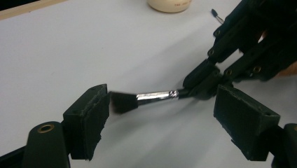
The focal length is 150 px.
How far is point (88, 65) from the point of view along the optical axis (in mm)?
233

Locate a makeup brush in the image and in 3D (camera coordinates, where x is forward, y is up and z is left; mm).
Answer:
[140, 98], at (160, -15, 9)

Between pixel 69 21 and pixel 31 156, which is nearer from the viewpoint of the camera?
pixel 31 156

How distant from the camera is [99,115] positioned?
0.08 m

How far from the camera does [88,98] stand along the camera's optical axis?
3.13 inches

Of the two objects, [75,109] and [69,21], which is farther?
[69,21]

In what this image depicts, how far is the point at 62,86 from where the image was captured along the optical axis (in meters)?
0.21

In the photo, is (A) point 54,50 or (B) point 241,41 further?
(A) point 54,50

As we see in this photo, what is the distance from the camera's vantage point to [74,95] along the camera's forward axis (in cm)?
19.9

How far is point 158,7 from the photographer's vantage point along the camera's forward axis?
1.069ft

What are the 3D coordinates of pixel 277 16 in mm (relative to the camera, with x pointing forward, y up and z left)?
(114, 51, -98)

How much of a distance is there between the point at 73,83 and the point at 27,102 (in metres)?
0.06

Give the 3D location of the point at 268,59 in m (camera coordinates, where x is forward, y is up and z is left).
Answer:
(0.130, 0.022, -0.103)

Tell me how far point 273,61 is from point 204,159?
4.46 inches

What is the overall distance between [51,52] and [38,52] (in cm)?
2.1

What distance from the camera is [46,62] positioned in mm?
234

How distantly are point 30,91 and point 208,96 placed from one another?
22.6cm

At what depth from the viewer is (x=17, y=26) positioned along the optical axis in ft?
0.94
